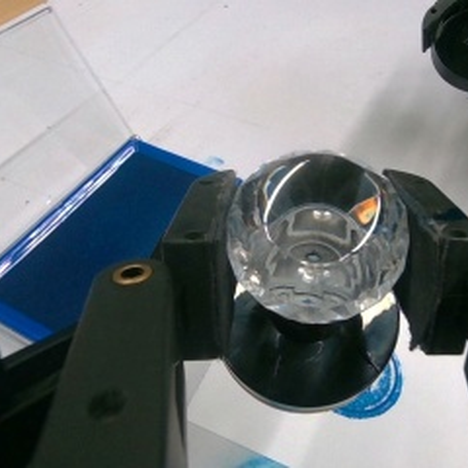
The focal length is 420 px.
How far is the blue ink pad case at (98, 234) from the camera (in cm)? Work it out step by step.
Real size ~ 13.3 cm
Endpoints: (0, 322), (183, 158)
Apparent size = sqrt((183 - 0)**2 + (322 - 158)**2) = 246 px
Depth = focal length * real size / apparent size = 420 * 13.3 / 246 = 22.7 cm
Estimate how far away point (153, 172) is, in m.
0.260
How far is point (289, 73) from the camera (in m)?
0.357
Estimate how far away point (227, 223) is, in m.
0.091
